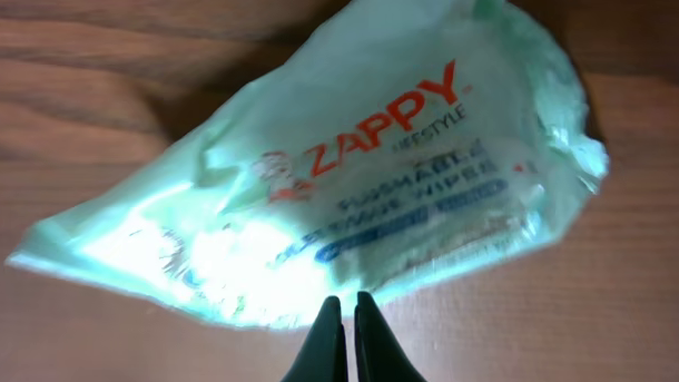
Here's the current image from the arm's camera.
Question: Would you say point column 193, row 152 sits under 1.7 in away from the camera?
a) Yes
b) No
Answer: b

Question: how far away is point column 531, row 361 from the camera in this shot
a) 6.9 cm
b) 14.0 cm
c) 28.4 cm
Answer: b

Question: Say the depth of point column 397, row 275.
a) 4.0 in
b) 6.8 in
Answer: a

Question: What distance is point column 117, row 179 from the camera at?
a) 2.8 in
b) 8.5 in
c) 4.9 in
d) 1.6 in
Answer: c

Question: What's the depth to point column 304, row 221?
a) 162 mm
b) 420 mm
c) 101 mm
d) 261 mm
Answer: c

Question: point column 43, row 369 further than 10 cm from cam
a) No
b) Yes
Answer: b

